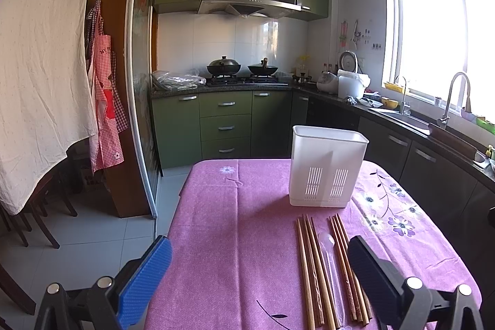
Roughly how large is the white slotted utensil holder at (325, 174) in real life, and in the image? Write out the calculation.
Actual span: about 16.7 cm
Opposite edges: (325, 207), (331, 128)
Span in pixels = sqrt((331 - 325)^2 + (207 - 128)^2) = 79 px
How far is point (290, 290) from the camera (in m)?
0.27
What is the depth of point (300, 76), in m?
2.18
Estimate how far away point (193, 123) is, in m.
1.75
